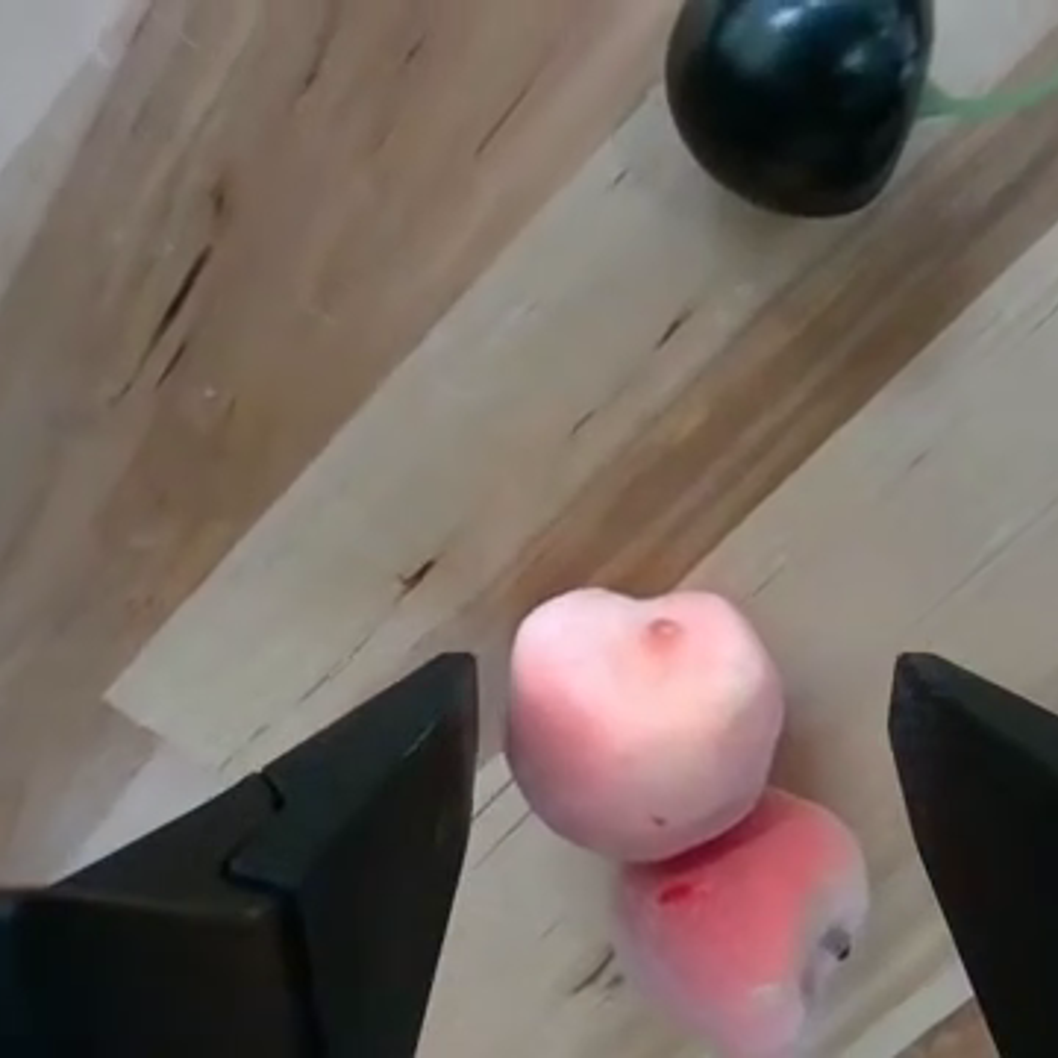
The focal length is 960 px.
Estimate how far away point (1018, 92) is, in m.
0.10
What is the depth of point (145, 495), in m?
0.11
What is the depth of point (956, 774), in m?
0.09
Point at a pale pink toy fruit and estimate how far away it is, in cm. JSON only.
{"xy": [648, 686], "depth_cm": 10.2}
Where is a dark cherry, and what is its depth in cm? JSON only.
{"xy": [797, 72], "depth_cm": 8.6}
